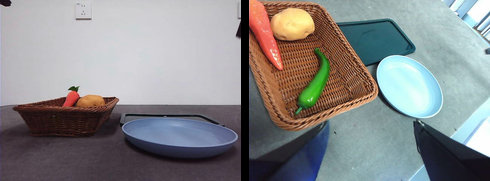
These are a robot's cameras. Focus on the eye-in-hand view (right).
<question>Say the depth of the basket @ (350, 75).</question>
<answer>~38.1 centimeters</answer>
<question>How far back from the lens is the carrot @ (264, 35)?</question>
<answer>~32.5 centimeters</answer>
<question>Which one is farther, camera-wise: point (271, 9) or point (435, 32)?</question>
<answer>point (435, 32)</answer>
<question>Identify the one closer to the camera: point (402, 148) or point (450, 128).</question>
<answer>point (402, 148)</answer>
